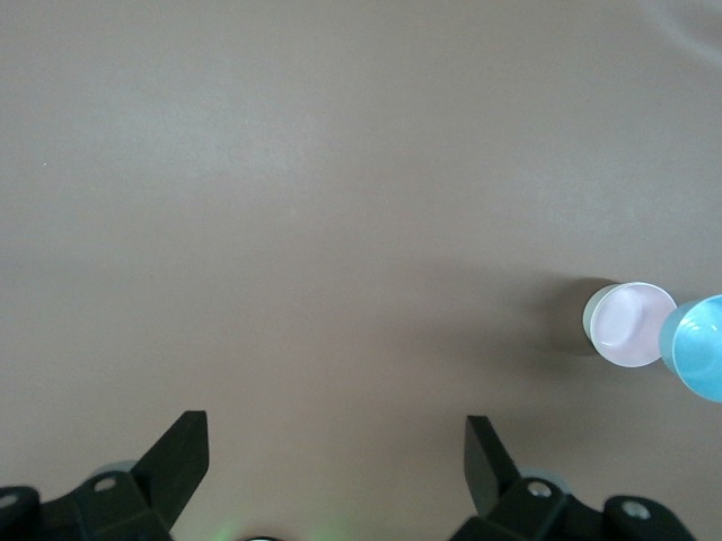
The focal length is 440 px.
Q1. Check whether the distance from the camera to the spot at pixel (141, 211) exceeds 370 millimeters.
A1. Yes

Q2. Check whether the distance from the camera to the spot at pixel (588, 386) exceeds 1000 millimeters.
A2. No

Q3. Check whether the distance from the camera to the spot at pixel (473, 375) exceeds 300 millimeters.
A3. Yes

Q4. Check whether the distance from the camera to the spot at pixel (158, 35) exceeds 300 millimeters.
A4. Yes

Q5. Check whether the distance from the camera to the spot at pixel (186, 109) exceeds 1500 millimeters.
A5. No

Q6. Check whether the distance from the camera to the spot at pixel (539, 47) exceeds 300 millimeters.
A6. Yes

